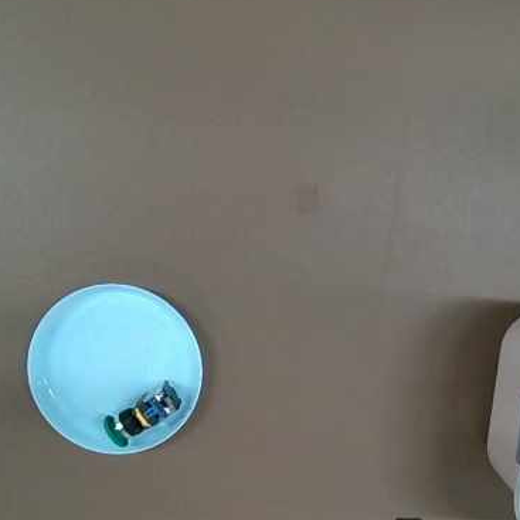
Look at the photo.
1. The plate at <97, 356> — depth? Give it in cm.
59 centimeters
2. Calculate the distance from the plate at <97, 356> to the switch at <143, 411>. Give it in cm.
8 centimeters
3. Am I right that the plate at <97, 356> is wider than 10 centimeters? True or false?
true
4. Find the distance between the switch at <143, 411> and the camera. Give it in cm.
57 centimeters
